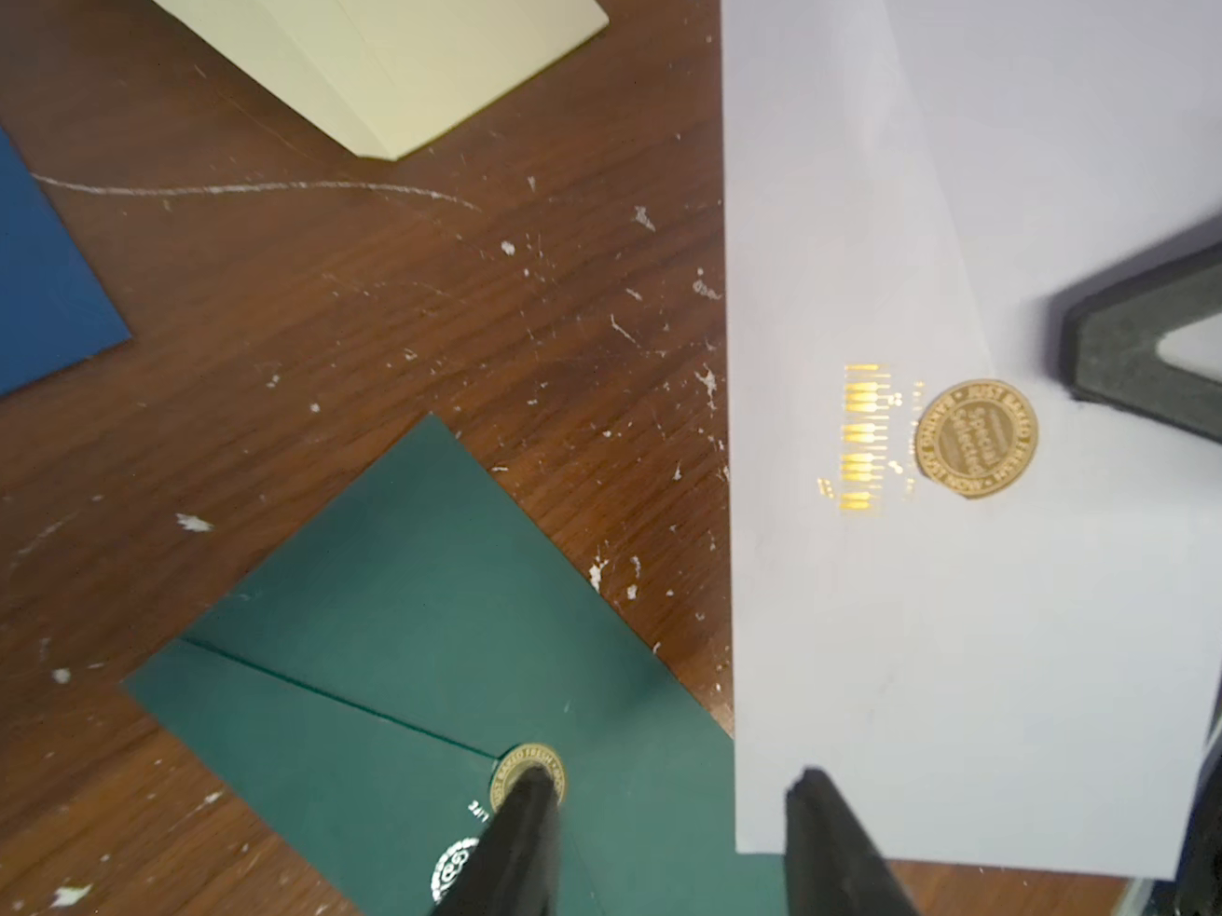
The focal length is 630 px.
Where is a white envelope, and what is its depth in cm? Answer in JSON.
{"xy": [1035, 18], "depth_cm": 10.3}
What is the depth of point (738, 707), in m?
0.14
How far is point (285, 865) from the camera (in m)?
0.18
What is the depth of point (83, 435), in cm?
17.6
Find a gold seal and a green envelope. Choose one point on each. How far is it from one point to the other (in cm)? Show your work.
Gold seal: at (979, 426), depth: about 12.6 cm
Green envelope: at (414, 643), depth: about 19.7 cm
Gap across the image: about 15.6 cm
Depth gap = 19.7 - 12.6 = 7.1 cm
Distance = sqrt(gap across the image^2 + depth gap^2) = sqrt(15.6^2 + 7.1^2) = 17.1 cm
